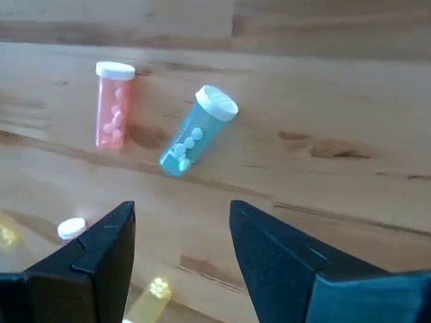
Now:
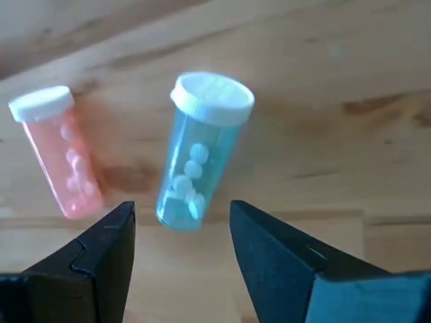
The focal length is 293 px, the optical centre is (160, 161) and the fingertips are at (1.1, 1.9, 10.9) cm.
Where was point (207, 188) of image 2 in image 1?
[192, 156]
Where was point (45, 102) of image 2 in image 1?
[118, 70]
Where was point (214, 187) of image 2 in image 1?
[197, 157]
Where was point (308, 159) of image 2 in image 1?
[253, 156]
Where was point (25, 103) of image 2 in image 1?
[107, 67]
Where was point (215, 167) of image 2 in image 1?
[201, 145]
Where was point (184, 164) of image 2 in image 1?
[185, 137]
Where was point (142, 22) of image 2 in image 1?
[195, 49]
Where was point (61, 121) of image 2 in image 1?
[120, 85]
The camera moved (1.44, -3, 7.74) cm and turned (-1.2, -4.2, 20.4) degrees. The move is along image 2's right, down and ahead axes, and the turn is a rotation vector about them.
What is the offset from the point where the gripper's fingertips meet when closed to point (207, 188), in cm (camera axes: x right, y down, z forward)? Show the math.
Match in image 1: (192, 156)
Lens distortion: small
Without the rotation = (192, 156) rotated by (1.2, 4.2, -20.4) degrees = (209, 135)
Shift in y = 135 − 188 = -53 px
Pixels from centre = 135 − 161 = -26 px
Depth = (focal length × move down − pixels from centre × move ahead) ÷ shift = (293 × (-3) − (-26) × 7.74) ÷ (-53) = (-879 − (-201.24)) ÷ (-53) = -677.76 ÷ (-53) = 12.8 cm
Right of the camera = (x − centre x) × depth ÷ focal length = (207 − 160) × 12.8 ÷ 293 = 2.1 cm
Down from the camera = (y − centre y) × depth ÷ focal length = (188 − 161) × 12.8 ÷ 293 = 1.2 cm
From the fingertips = (right, down, depth) − fingertips = (2.1, 1.2, 12.8) − (1.1, 1.9, 10.9) = (1.0, -0.7, 1.9) cm
Would the fingertips close on that exact spot? no
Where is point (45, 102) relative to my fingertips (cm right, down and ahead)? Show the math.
Match in image 1: (118, 70)
Lens distortion: small
Without the rotation = (118, 70) rotated by (1.2, 4.2, -20.4) degrees = (109, 81)
Shift in x = 109 − 45 = 64 px
Pixels from centre = 109 − 160 = -51 px
Depth = (focal length × move right − pixels from centre × move ahead) ÷ shift = (293 × 1.44 − (-51) × 7.74) ÷ 64 = (421.92 − (-394.74)) ÷ 64 = 816.66 ÷ 64 = 12.8 cm
Right of the camera = (x − centre x) × depth ÷ focal length = (45 − 160) × 12.8 ÷ 293 = -5.0 cm
Down from the camera = (y − centre y) × depth ÷ focal length = (102 − 161) × 12.8 ÷ 293 = -2.6 cm
From the fingertips = (right, down, depth) − fingertips = (-5.0, -2.6, 12.8) − (1.1, 1.9, 10.9) = (-6.1, -4.5, 1.9) cm
Would the fingertips close on that exact spot? no
